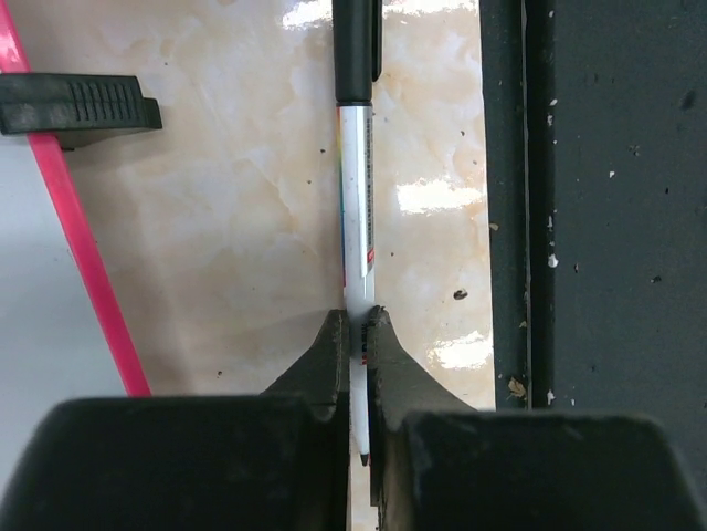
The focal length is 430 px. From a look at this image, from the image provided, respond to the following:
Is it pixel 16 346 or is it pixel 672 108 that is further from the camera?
pixel 672 108

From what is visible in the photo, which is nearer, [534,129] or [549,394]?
[534,129]

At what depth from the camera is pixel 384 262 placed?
149mm

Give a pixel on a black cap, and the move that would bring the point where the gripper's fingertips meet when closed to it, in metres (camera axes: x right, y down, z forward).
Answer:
[354, 55], offset (-0.002, -0.077, -0.031)

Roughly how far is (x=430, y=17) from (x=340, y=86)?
1.44 inches

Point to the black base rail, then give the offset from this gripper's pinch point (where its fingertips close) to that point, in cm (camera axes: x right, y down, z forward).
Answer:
(597, 221), offset (7.9, -3.4, -0.5)

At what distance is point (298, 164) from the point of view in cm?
13.8

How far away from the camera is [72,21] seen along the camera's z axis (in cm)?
12.4

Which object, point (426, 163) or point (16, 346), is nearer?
point (16, 346)

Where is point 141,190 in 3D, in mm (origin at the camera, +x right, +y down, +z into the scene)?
(-70, -24, 138)

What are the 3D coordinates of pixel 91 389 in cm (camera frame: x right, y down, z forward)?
(-7.4, 3.4, 11.9)

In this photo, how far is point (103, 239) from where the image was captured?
141 millimetres

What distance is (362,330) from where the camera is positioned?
4.90 inches

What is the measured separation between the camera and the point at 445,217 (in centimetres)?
14.5

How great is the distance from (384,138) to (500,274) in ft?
0.207

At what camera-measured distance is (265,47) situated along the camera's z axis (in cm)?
12.9

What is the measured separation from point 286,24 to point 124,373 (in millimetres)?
112

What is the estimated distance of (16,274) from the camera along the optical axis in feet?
0.347

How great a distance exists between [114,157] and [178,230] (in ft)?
0.096
